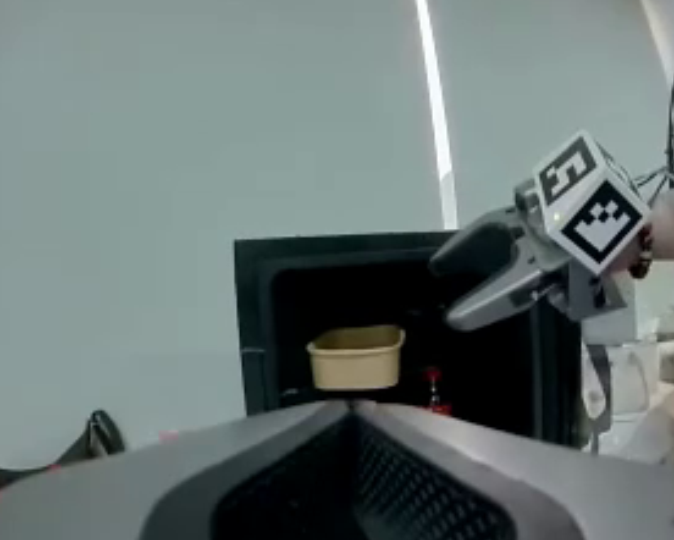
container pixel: (357, 357)
